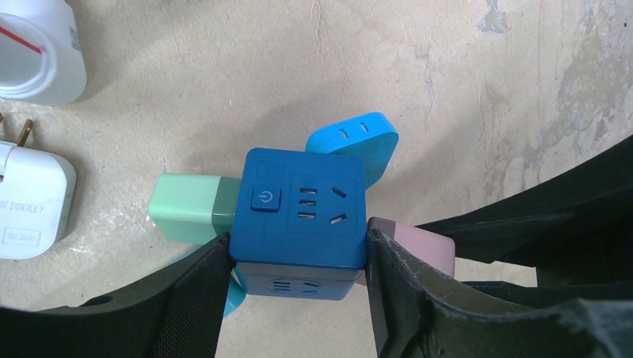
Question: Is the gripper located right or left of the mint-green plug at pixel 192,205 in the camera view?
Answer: Right.

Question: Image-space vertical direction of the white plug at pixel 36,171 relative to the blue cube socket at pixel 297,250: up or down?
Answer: Up.

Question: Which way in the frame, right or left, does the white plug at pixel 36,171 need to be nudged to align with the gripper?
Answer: Right.

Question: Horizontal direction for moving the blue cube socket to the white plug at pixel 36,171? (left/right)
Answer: Left.

